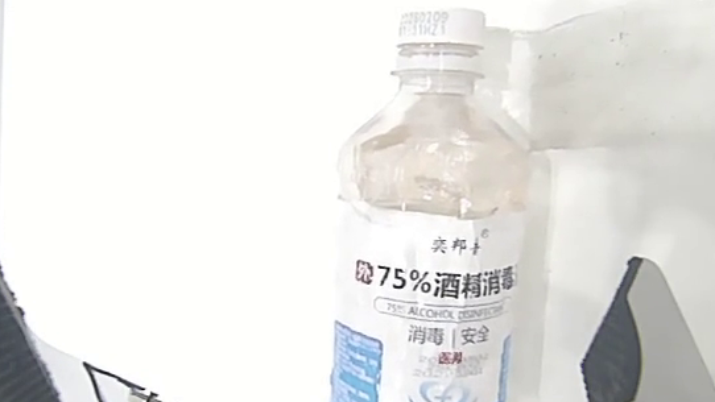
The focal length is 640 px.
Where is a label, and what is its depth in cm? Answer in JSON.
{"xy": [428, 291], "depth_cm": 20.2}
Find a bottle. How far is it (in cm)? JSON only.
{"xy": [433, 175], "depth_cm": 19.7}
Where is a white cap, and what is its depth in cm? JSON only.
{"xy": [421, 25], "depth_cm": 19.8}
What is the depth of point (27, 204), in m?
0.352
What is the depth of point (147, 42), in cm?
29.9
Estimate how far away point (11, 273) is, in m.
0.369
